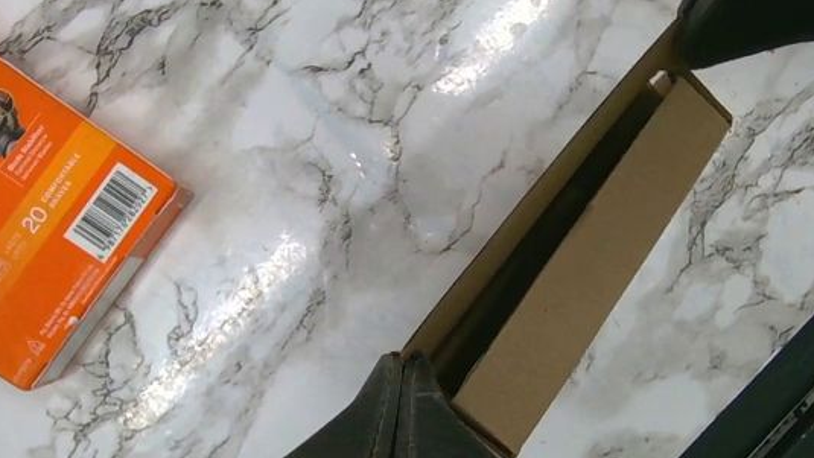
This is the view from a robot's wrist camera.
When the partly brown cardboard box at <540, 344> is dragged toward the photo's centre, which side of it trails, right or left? right
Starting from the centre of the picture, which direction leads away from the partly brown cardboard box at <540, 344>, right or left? left
